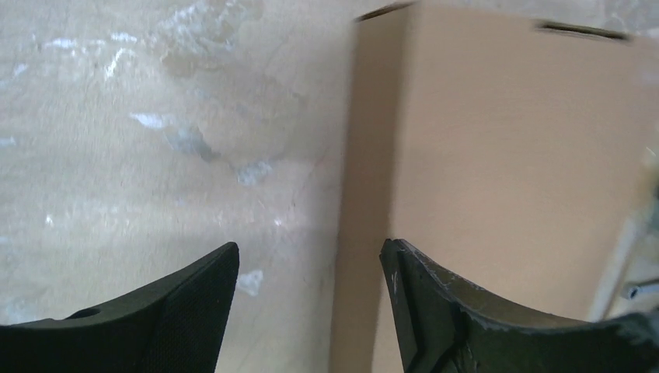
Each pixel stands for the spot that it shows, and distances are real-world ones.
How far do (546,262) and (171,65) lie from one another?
0.23 metres

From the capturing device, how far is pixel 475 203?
0.16 m

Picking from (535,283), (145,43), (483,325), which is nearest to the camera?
(483,325)

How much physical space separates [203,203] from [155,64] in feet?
0.23

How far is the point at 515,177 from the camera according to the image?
16.4 centimetres

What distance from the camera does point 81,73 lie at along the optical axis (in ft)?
0.47

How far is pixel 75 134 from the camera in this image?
148 millimetres

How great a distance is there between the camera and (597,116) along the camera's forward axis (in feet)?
0.56

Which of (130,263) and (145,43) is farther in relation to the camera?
(130,263)

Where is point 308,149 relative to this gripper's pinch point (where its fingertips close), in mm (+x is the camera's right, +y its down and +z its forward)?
(-7, -47, 42)

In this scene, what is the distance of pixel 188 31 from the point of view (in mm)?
152

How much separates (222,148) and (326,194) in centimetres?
6.6

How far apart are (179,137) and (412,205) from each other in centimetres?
11.7

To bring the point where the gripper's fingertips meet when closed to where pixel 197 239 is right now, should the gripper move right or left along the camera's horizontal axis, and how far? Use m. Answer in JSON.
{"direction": "left", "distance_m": 0.068}

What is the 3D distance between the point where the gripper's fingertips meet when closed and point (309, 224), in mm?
58

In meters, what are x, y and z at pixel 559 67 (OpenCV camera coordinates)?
(0.104, -0.056, 0.153)

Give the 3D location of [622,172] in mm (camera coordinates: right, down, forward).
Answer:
(167, -10, 191)

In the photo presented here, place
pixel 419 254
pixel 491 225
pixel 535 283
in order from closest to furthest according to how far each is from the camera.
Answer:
pixel 419 254
pixel 491 225
pixel 535 283

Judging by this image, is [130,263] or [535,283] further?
[535,283]

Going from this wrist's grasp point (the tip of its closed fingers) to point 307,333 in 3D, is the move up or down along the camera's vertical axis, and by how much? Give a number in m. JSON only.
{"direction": "down", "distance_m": 0.076}

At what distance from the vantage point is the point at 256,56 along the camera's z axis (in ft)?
0.54

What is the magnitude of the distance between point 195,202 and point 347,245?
3.53 inches

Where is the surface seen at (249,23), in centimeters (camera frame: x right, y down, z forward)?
(-4.1, -8.0, 16.0)

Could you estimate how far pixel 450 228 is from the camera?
161mm

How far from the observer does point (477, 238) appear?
168mm

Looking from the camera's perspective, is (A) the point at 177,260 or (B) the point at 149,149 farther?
(A) the point at 177,260

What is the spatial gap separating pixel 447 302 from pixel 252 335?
0.545ft
